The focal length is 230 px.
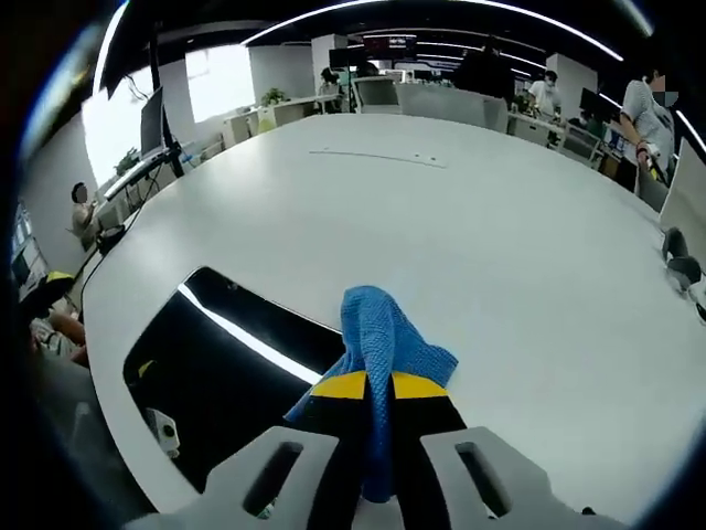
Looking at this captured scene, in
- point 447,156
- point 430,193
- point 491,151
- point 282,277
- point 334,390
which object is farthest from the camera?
point 491,151

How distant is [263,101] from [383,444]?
474.3 centimetres

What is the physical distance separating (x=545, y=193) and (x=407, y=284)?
0.360 meters

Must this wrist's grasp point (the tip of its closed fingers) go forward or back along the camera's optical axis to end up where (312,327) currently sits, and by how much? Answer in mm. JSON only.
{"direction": "forward", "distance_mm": 29}

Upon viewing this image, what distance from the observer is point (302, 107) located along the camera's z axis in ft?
11.055

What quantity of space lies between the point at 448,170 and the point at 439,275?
0.259m

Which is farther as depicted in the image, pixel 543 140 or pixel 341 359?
pixel 543 140

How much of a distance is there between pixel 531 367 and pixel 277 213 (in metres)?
0.312

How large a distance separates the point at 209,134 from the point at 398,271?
16.621 feet

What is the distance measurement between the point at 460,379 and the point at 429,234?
5.86 inches

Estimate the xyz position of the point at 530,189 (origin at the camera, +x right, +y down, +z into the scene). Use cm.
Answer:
(29.5, -14.3, 32.8)

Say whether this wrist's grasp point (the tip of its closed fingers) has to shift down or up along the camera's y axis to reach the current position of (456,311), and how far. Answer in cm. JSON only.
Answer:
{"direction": "up", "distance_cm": 2.3}

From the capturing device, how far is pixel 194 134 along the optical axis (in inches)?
116.18

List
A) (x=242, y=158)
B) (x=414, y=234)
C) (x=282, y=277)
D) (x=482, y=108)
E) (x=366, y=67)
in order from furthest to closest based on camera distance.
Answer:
(x=366, y=67) > (x=482, y=108) > (x=242, y=158) > (x=414, y=234) > (x=282, y=277)

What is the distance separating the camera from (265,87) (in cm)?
376.7

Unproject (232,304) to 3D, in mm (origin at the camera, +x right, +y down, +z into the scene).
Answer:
(-114, 30, 173)

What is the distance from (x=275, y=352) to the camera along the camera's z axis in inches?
5.60

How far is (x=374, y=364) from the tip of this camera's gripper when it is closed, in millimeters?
30

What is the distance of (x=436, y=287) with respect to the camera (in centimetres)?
18.3

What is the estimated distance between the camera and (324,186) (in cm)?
32.6

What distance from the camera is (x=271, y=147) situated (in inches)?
22.10

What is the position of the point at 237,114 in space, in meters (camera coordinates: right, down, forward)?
(-2.520, -3.014, 3.294)

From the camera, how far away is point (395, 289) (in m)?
0.183

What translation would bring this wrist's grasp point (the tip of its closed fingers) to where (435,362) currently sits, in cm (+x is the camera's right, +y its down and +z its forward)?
(2.6, -0.4, -1.0)

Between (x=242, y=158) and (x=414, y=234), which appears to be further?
(x=242, y=158)

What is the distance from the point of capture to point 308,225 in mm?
253

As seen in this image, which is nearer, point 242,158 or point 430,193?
point 430,193
